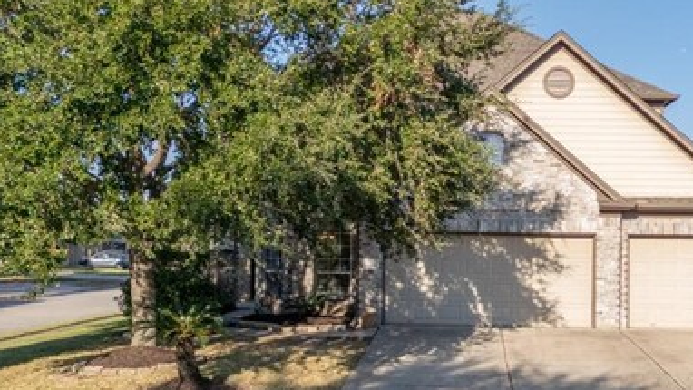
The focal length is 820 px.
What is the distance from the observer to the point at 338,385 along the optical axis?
12423mm

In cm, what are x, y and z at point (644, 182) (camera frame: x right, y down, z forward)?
(688, -31, 1843)

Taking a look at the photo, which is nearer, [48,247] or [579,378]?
[48,247]

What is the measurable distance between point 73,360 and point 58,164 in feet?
23.8

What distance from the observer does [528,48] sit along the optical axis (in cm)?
2698

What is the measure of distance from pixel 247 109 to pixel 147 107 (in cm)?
111

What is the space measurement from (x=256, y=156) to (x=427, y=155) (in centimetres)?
292

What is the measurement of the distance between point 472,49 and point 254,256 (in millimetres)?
4639

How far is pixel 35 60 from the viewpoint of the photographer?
9559mm

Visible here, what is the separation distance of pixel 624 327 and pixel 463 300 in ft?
11.8

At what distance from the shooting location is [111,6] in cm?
965

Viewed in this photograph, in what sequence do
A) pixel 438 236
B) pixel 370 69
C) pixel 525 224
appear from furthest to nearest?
pixel 525 224 > pixel 438 236 > pixel 370 69

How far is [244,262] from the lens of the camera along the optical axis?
2174 cm

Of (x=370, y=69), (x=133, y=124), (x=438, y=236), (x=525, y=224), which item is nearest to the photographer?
(x=133, y=124)

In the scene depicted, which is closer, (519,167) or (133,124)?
(133,124)

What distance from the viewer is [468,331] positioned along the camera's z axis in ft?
56.7

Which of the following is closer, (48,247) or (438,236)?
(48,247)

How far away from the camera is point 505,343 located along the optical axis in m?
15.7

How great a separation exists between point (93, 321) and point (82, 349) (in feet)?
23.6

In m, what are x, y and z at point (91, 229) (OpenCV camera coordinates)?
(-2.97, 0.42, 10.01)

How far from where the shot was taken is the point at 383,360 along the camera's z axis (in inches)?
559

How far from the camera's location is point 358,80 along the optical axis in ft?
36.5

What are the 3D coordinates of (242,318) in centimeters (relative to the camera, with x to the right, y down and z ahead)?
(-247, 296, 1989)
